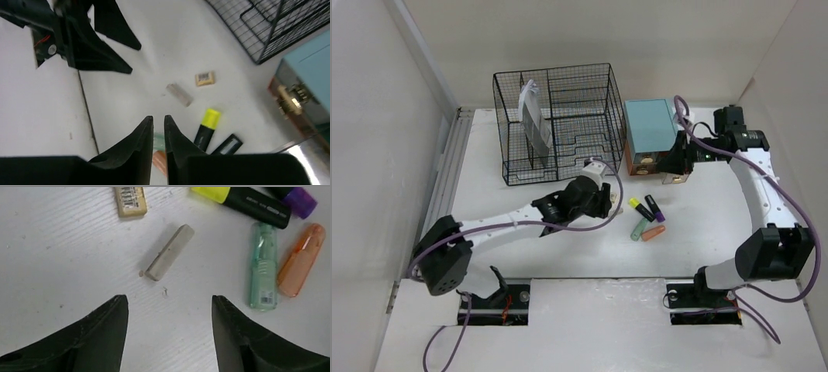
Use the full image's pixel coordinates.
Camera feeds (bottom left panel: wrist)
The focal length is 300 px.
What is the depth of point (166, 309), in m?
0.267
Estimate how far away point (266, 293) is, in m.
0.283
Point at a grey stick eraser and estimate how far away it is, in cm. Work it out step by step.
Pixel: (169, 252)
Opposite edges: (150, 278), (190, 226)
Size in pixels = √((190 - 150)² + (278 - 226)²) = 66 px
Actual size ≈ 5.7 cm
Depth = focal length · actual size / size in pixels = 300 · 5.7 / 66 = 25.9 cm
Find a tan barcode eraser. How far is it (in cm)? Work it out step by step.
Pixel: (130, 195)
Opposite edges: (115, 199), (143, 193)
Size in pixels = √((143 - 115)² + (199 - 193)²) = 29 px
Actual size ≈ 2.4 cm
Depth = focal length · actual size / size in pixels = 300 · 2.4 / 29 = 24.8 cm
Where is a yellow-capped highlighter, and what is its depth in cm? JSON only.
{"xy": [238, 196], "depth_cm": 27.9}
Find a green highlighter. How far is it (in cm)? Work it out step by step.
Pixel: (263, 266)
Opposite edges: (263, 223), (263, 310)
Size in pixels = 310 - 223 = 87 px
Actual size ≈ 8.5 cm
Depth = focal length · actual size / size in pixels = 300 · 8.5 / 87 = 29.3 cm
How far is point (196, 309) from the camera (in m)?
0.275
